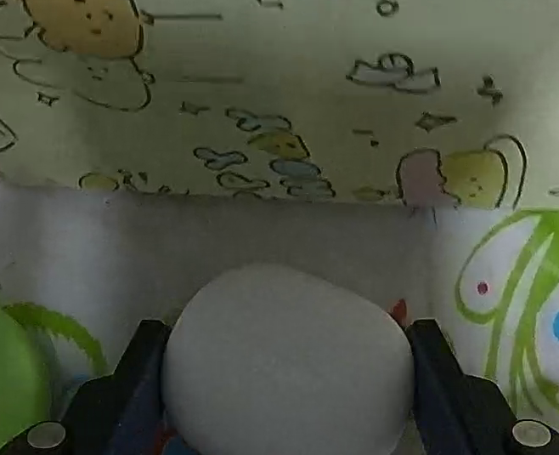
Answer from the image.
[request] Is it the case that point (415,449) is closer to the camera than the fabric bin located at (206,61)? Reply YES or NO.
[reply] NO
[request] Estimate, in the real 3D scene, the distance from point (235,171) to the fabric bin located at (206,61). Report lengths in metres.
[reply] 0.041 m
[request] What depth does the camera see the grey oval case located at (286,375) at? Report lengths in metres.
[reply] 0.102 m
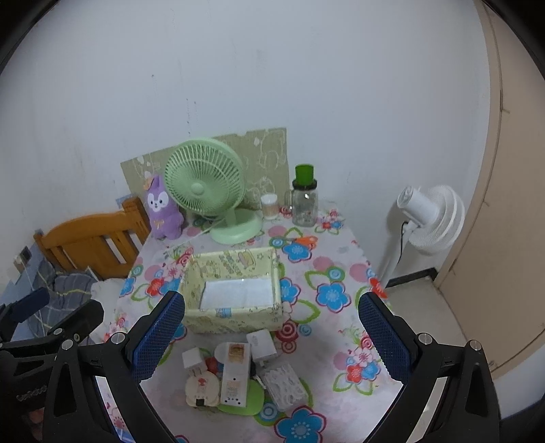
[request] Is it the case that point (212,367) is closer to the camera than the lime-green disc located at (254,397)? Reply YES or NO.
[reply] NO
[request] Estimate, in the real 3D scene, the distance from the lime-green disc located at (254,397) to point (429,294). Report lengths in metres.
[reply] 1.392 m
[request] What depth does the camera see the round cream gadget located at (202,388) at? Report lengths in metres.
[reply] 0.287 m
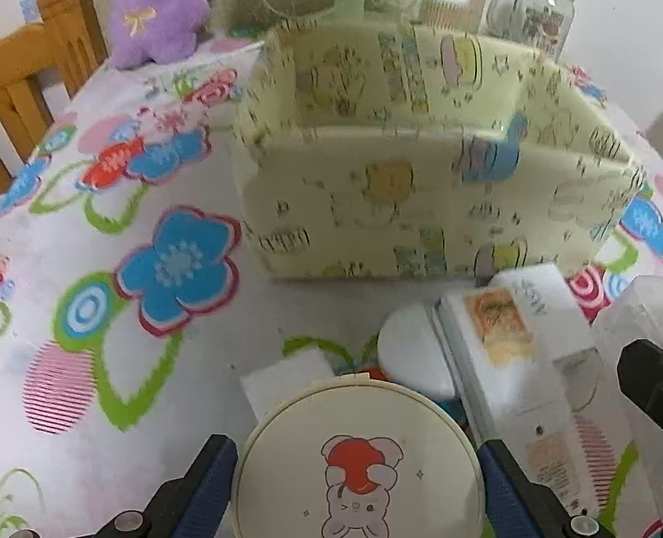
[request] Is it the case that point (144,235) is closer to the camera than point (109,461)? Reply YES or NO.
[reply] NO
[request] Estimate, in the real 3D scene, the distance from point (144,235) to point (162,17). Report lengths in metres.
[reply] 0.316 m
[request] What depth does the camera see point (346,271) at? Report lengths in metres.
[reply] 0.215 m
